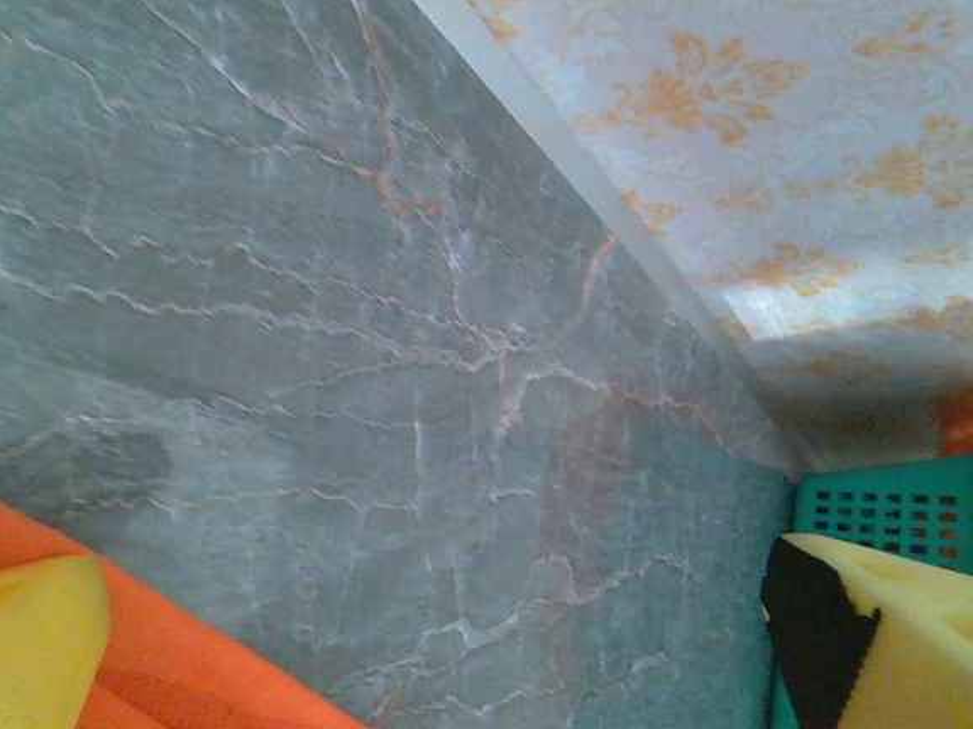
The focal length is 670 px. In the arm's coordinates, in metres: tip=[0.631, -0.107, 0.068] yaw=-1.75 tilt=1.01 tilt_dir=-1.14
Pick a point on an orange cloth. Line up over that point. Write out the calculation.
Orange cloth: pixel (173, 674)
Spot straight below the gripper: (231, 523)
Gap right in the picture ≈ -0.012 m
Gap up in the picture ≈ -0.023 m
Picture right, in the arm's axes = (cos(yaw), sin(yaw)) = (cos(-1.75), sin(-1.75)) = (-0.178, -0.984)
Picture up, in the arm's axes = (-sin(yaw), cos(yaw)) = (0.984, -0.178)
Move = gap right * picture right + gap up * picture up = -0.012 * (-0.178, -0.984) + (-0.023) * (0.984, -0.178) = (-0.020, 0.016) m
Target = tip + move = (0.631, -0.107) + (-0.020, 0.016) = (0.611, -0.091) m
Distance to move = sqrt((-0.020)^2 + 0.016^2) = 0.026 m
Already lined up (within 0.02 m)? 0.026 >= 0.02, so no
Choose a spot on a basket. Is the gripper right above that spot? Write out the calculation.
Basket: pixel (911, 509)
Spot straight below the gripper: (231, 523)
Gap right in the picture ≈ 0.427 m
Gap up in the picture ≈ -0.066 m, after correcting for the viewing angle (in raw pixels, the point is above the landing spot)
Picture right, in the arm's axes = (cos(yaw), sin(yaw)) = (cos(-1.75), sin(-1.75)) = (-0.178, -0.984)
Picture up, in the arm's axes = (-sin(yaw), cos(yaw)) = (0.984, -0.178)
Move = gap right * picture right + gap up * picture up = 0.427 * (-0.178, -0.984) + (-0.066) * (0.984, -0.178) = (-0.141, -0.408) m
Target = tip + move = (0.631, -0.107) + (-0.141, -0.408) = (0.490, -0.515) m
Distance to move = sqrt((-0.141)^2 + (-0.408)^2) = 0.432 m
Lined up (within 0.02 m)? 0.432 >= 0.02, so no
